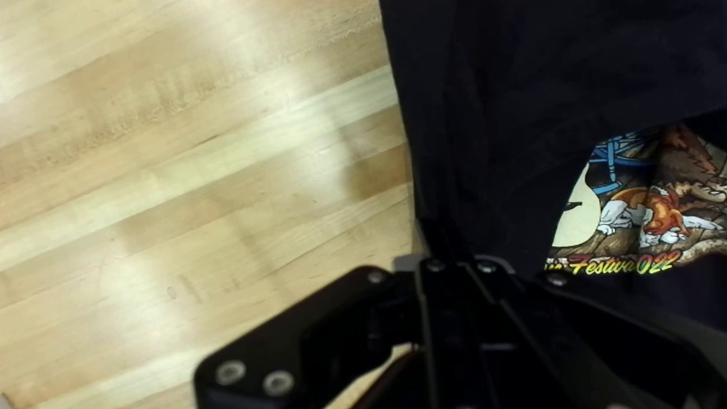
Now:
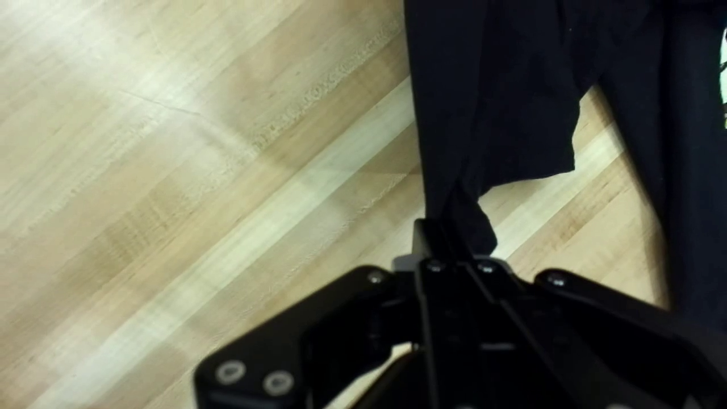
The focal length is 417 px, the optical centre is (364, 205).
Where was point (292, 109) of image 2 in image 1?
[70, 149]
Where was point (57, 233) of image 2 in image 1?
out of view
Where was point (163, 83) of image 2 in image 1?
out of view
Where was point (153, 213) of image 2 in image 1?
out of view
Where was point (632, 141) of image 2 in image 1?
hidden
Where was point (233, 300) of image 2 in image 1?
out of view
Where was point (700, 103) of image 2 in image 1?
hidden
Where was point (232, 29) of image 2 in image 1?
[30, 64]
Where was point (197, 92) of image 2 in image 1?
out of view
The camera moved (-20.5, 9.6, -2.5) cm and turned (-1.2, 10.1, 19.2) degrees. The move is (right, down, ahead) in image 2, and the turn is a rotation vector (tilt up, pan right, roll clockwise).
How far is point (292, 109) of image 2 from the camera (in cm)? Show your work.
Same point in image 1: (70, 149)
Lens distortion: small
Corrected for the turn = (70, 149) rotated by (1.2, -10.1, -19.2) degrees = (-61, 260)
Disparity in x = -61 - 292 = -353 px
Pixels from centre = -61 - 364 = -425 px
Depth = (focal length × move right - pixels from centre × move ahead) / disparity = (417 × (-20.5) - (-425) × (-2.5)) / (-353) = (-8548.5 - 1062.5) / (-353) = -9611 / (-353) = 27.2 cm
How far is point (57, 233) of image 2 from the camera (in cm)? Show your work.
Same point in image 1: out of view, so can't triangulate
Estimated depth ≈ 25.5 cm
